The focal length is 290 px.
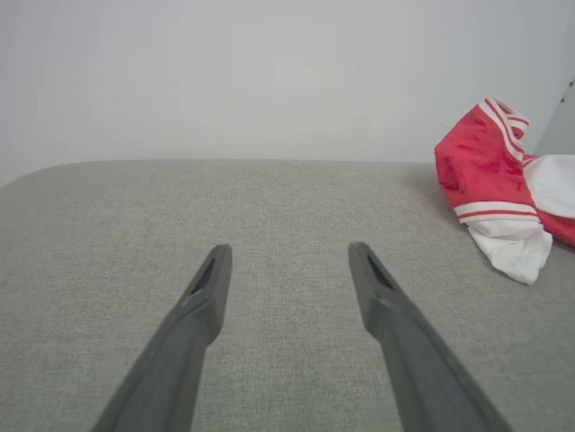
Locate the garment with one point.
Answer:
(521, 185)

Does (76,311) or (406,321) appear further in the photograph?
(76,311)

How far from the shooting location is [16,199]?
1.137 ft

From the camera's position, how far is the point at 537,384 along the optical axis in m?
0.183

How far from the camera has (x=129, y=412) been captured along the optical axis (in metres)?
0.054

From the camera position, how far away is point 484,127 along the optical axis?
31.6 centimetres

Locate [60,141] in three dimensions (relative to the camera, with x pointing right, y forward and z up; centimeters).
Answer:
(-44.6, 57.1, 14.5)

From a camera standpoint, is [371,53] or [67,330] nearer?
[67,330]

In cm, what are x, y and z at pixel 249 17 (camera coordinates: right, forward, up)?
(-6.3, 47.6, 32.9)

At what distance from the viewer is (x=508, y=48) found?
545 mm

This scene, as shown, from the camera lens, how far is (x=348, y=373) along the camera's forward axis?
0.611 feet

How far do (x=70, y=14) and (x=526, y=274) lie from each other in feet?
2.266

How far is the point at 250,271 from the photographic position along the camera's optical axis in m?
0.247

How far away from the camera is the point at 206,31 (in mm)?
484

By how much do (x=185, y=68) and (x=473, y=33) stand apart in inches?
21.04

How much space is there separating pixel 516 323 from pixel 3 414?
340 mm

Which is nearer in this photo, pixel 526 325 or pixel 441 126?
pixel 526 325

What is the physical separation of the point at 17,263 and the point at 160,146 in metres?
0.386
